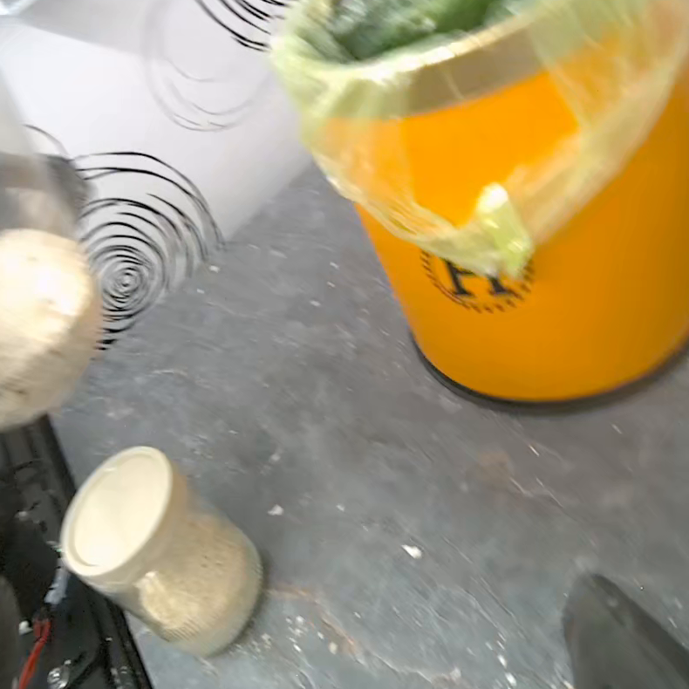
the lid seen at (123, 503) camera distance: 36.2 cm
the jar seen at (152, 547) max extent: 14.0 cm
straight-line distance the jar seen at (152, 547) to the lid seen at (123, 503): 3.7 cm
